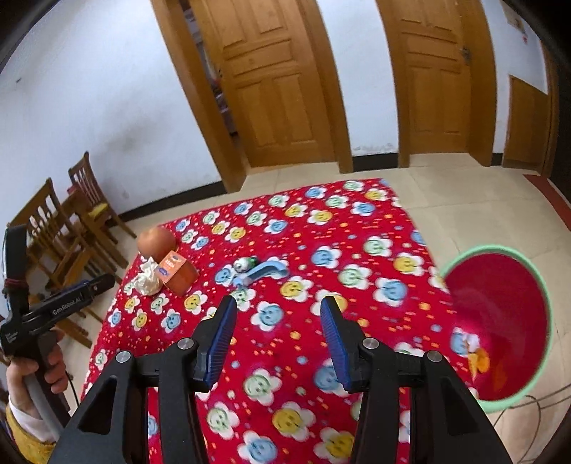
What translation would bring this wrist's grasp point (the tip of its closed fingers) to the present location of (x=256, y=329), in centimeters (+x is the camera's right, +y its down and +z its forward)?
(-2.9, 6.1, 10.9)

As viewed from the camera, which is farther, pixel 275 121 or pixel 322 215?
pixel 275 121

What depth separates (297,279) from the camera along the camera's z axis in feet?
0.902

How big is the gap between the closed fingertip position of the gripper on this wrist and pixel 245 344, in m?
0.130

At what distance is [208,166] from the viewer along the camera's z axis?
5.027 ft

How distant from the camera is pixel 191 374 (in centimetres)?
6.1

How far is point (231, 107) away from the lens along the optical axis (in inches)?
59.61

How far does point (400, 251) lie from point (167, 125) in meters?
1.656

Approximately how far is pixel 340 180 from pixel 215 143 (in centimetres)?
91.3

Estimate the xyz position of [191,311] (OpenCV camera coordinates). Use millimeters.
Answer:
(-123, 93, 278)

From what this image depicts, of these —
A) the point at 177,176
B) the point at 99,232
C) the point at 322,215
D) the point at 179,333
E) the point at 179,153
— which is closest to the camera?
the point at 179,333

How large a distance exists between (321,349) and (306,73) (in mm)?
1586

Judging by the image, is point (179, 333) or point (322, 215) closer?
point (179, 333)

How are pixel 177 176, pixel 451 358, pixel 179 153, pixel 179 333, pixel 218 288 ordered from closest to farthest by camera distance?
pixel 451 358 → pixel 179 333 → pixel 218 288 → pixel 179 153 → pixel 177 176

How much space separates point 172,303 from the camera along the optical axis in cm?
29.6

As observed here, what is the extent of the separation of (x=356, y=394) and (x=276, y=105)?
67.91 inches

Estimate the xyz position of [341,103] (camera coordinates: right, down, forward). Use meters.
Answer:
(0.374, -0.868, 1.121)

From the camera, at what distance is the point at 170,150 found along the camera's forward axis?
4.686ft

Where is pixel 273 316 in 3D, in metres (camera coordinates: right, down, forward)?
(-0.008, 0.082, 0.245)

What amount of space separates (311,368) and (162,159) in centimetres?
180.6

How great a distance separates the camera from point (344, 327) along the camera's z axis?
8.6cm

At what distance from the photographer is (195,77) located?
1064 mm

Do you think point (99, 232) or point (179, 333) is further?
point (99, 232)

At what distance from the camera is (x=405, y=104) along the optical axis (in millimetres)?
1041

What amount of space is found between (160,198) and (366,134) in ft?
5.809

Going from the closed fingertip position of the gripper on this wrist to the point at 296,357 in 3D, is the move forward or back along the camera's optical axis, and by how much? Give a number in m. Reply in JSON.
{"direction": "forward", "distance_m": 0.074}

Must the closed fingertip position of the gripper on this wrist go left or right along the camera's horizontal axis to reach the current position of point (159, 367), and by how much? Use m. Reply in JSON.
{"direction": "left", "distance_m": 0.045}
